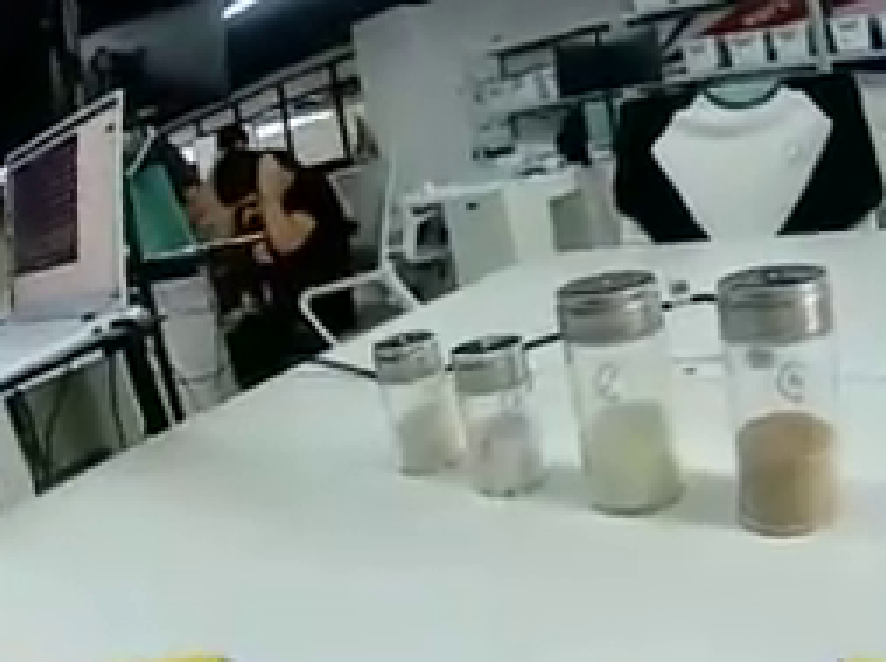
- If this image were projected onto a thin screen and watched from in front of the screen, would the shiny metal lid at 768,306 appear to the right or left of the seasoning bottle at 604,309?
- Right.
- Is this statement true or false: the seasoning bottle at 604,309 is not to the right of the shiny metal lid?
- True.
